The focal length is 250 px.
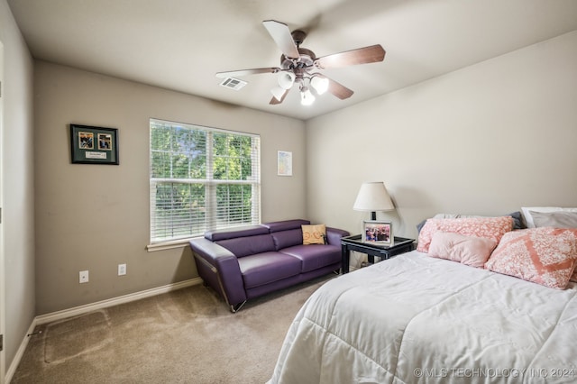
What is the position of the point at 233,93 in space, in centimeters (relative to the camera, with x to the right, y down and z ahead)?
(-73, -130, 325)

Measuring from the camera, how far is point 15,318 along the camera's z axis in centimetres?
186

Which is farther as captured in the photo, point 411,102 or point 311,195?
point 311,195

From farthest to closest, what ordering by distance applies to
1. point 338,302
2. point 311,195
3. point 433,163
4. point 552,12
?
point 311,195 → point 433,163 → point 552,12 → point 338,302

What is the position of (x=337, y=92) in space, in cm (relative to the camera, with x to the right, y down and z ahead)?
(47, -96, 237)

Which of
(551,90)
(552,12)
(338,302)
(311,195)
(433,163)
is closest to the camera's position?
(338,302)

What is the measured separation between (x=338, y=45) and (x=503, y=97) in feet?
5.54

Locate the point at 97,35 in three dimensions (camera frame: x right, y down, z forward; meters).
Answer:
(-1.59, -1.30, 2.06)

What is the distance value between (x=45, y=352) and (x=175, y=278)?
1.33 meters

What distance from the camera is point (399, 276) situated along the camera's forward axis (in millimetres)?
1723

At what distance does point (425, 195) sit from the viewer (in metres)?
2.97

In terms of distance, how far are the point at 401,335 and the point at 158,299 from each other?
2.80m

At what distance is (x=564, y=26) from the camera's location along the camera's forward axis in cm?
198

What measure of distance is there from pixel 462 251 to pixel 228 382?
203cm

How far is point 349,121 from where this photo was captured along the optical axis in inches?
150

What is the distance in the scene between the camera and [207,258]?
2725 millimetres

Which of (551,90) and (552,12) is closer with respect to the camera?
(552,12)

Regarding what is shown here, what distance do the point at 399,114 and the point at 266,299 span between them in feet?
9.31

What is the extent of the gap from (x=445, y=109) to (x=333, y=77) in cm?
132

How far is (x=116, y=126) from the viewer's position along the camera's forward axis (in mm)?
2818

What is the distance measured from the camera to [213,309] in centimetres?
265

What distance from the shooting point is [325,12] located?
1.79 meters

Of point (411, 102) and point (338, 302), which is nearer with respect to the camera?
point (338, 302)
